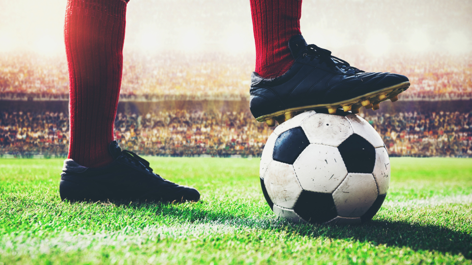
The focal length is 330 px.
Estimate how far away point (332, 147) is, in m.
0.532
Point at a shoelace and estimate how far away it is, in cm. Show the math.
Pixel: (330, 59)
Opposite edges: (306, 48), (365, 72)
Apparent size = sqrt((365 - 306)**2 + (72 - 48)**2) = 64 px
Physical size ~ 12.0 cm
Distance from the camera = focal length * physical size / apparent size = 330 * 12.0 / 64 = 61.9 cm
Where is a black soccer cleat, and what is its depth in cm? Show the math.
Pixel: (320, 86)
Opposite edges: (251, 91), (407, 80)
Apparent size = sqrt((407 - 251)**2 + (91 - 80)**2) = 156 px
Physical size ~ 28.3 cm
Distance from the camera = focal length * physical size / apparent size = 330 * 28.3 / 156 = 59.9 cm
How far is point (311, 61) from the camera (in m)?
0.605
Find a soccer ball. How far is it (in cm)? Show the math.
Pixel: (325, 169)
Opposite edges: (260, 166), (389, 172)
Apparent size = sqrt((389 - 260)**2 + (172 - 166)**2) = 129 px
Physical size ~ 21.5 cm
Distance from the camera = focal length * physical size / apparent size = 330 * 21.5 / 129 = 55.0 cm
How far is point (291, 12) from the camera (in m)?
0.626
